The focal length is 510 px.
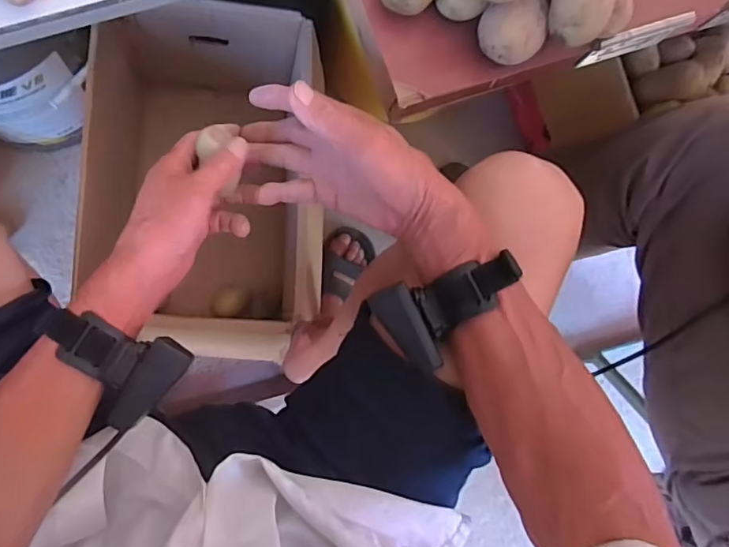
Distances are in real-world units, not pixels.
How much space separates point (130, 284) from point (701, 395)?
530 millimetres

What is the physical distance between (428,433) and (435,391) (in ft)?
0.114

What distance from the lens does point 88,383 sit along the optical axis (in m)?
0.326

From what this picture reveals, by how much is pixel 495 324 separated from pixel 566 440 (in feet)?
0.267

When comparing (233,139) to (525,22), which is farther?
(525,22)

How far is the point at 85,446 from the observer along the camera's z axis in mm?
354

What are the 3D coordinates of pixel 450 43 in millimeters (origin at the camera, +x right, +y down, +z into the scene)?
(77, -218, 492)

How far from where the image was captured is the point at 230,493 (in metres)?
0.372

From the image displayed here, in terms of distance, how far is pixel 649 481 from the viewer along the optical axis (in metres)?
0.359

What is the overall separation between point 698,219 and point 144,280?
1.549 feet

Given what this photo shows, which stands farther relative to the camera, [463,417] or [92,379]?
[463,417]

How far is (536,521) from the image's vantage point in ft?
1.240

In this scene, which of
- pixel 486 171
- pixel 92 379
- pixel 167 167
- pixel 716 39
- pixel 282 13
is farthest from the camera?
pixel 716 39

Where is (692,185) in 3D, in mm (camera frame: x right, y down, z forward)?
(279, -80, 500)

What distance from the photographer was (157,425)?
398 mm

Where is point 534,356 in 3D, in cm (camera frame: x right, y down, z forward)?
(10.9, 5.4, 37.1)

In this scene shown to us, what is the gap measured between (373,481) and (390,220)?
0.206 meters

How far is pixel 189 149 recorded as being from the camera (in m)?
0.401

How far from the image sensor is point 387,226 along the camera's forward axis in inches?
16.09

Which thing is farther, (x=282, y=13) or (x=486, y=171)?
(x=282, y=13)

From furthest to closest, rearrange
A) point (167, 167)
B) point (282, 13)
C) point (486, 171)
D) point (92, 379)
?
point (282, 13) > point (486, 171) > point (167, 167) > point (92, 379)

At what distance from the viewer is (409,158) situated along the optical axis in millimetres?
369

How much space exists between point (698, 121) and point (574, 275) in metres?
0.515
